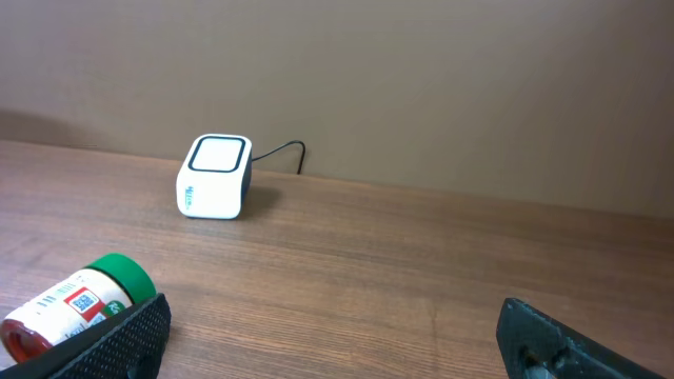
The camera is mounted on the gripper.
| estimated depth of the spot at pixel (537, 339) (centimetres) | 7.7 |
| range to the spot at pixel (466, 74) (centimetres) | 53.4 |
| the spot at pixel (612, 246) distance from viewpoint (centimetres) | 49.7 |
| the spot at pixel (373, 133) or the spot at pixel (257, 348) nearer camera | spot at pixel (257, 348) |
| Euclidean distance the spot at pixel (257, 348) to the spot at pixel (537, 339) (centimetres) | 27.2 |
